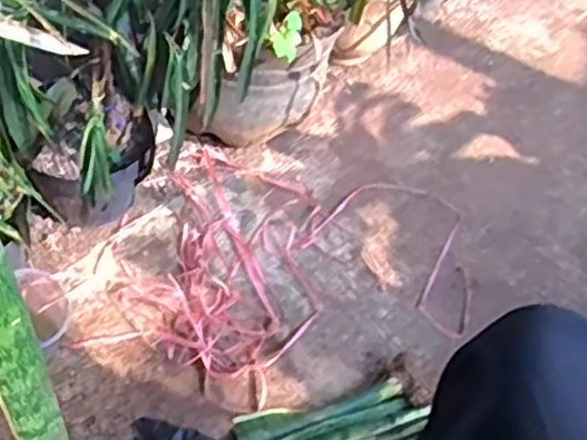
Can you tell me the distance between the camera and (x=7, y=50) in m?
0.621

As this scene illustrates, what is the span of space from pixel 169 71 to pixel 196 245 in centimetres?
28.5

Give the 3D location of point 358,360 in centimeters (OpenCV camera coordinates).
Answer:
(7.0, 16.0, 90.3)

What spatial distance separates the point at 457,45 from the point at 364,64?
171mm

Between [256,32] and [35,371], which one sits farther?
[256,32]

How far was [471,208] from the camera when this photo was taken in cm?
106.3

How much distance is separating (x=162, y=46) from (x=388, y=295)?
433 millimetres

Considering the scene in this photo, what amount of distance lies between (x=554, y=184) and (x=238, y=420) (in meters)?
0.576

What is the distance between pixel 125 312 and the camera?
0.878 m

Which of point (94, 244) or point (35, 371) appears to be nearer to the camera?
point (35, 371)

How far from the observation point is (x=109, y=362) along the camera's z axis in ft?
2.765

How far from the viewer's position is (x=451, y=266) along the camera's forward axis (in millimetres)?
1011

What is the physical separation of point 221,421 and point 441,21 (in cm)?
78.9

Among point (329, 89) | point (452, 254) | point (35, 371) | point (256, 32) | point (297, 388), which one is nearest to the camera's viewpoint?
point (35, 371)

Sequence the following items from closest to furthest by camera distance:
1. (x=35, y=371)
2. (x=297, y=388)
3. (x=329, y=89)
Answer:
(x=35, y=371) < (x=297, y=388) < (x=329, y=89)

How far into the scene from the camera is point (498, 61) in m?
1.245

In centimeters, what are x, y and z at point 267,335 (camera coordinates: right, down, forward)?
(-3.3, 13.2, 88.8)

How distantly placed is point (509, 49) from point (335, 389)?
686 mm

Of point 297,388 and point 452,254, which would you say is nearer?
point 297,388

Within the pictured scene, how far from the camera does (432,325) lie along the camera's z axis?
952mm

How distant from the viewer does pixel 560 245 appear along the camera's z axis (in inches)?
41.81

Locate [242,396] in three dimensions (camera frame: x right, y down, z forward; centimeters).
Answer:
(-6.0, 19.3, 85.0)

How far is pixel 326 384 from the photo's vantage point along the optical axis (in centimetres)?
87.7
